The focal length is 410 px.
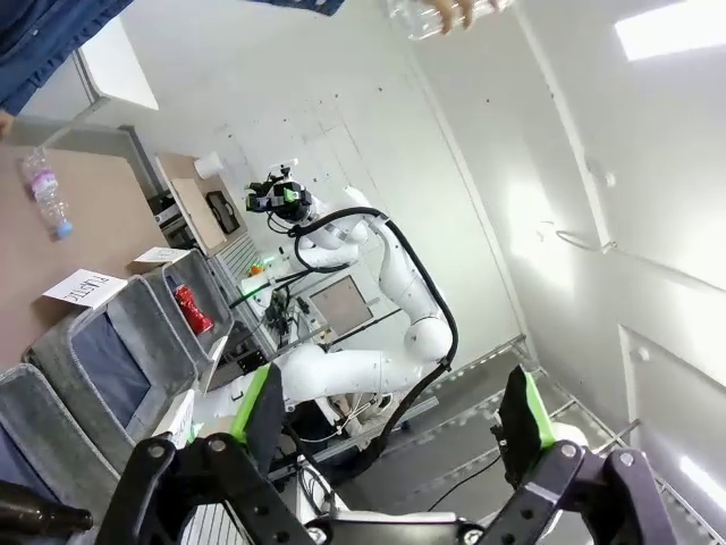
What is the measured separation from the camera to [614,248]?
5.981ft

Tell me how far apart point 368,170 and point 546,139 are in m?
1.434

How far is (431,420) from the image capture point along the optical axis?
340.8cm

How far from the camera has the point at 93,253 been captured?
0.644 m

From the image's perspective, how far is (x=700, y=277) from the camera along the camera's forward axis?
1293mm

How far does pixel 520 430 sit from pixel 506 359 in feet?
12.700

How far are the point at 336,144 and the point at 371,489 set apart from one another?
2.688 metres

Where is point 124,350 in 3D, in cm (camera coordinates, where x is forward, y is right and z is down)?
(61.3, -38.6, 11.6)

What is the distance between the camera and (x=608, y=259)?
191.4cm

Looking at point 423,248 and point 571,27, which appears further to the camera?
point 423,248

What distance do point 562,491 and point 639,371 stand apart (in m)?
2.663

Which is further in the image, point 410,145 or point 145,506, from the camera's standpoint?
point 410,145

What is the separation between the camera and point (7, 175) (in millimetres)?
461

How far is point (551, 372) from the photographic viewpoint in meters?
3.250

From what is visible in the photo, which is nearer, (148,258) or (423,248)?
(148,258)

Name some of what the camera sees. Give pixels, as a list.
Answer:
- shiny red can [191,310]

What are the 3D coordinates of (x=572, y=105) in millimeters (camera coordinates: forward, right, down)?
(1605, 1013, -818)

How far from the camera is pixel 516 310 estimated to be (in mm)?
3393
